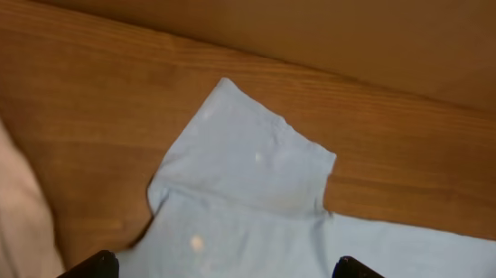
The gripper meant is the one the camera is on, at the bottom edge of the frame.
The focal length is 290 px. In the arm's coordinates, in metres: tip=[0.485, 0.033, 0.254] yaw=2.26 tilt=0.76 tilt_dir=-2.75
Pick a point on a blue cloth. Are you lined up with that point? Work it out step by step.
Blue cloth: at (229, 264)
Going straight down, the gripper lands at: (166, 248)
Gap right in the image ≈ 0.075 m
Gap up in the image ≈ -0.019 m
Image right, in the arm's axes = (cos(yaw), sin(yaw)) = (cos(2.26), sin(2.26)) = (-0.636, 0.772)
Image up, in the arm's axes = (-sin(yaw), cos(yaw)) = (-0.772, -0.636)
Move = gap right * image right + gap up * image up = 0.075 * (-0.636, 0.772) + (-0.019) * (-0.772, -0.636) = (-0.033, 0.070) m
New position = tip + move = (0.485, 0.033) + (-0.033, 0.070) = (0.452, 0.103) m
Distance to move = sqrt((-0.033)^2 + 0.070^2) = 0.077 m
Lined up (within 0.02 m)? 0.077 >= 0.02, so no
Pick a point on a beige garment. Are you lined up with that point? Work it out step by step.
Beige garment: at (6, 231)
Going straight down, the gripper lands at: (166, 248)
Gap right in the image ≈ -0.143 m
Gap up in the image ≈ 0.015 m
Image right, in the arm's axes = (cos(yaw), sin(yaw)) = (cos(2.26), sin(2.26)) = (-0.636, 0.772)
Image up, in the arm's axes = (-sin(yaw), cos(yaw)) = (-0.772, -0.636)
Move = gap right * image right + gap up * image up = -0.143 * (-0.636, 0.772) + 0.015 * (-0.772, -0.636) = (0.079, -0.120) m
New position = tip + move = (0.485, 0.033) + (0.079, -0.120) = (0.564, -0.087) m
Distance to move = sqrt(0.079^2 + (-0.120)^2) = 0.144 m
Lined up (within 0.02 m)? 0.144 >= 0.02, so no
